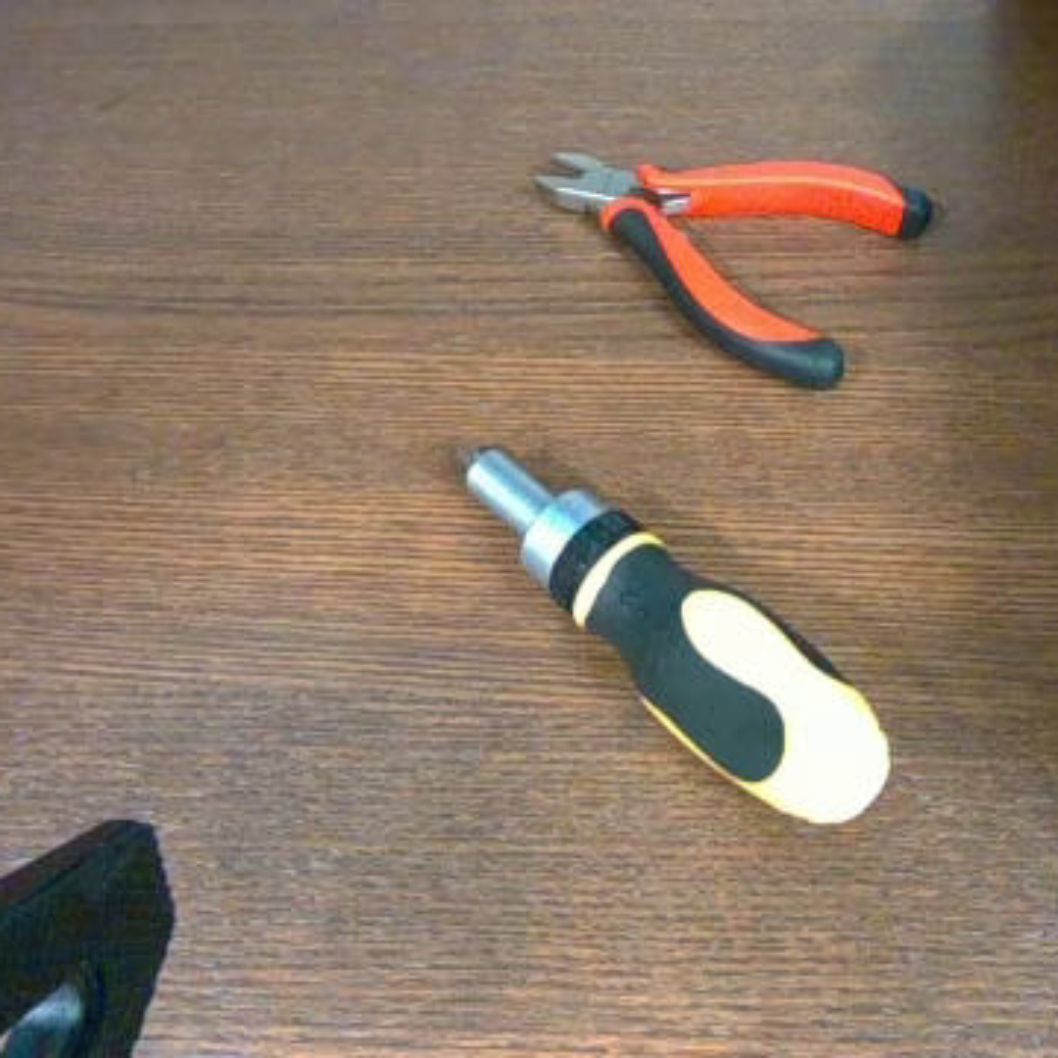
Input: Not the length, the width: how wide is the yellow-and-black screwdriver?
Options: 51 mm | 24 mm | 12 mm | 6 mm
Output: 24 mm
Input: what is distance of the yellow-and-black screwdriver to the camera
Options: 180 mm | 401 mm | 269 mm
Output: 180 mm
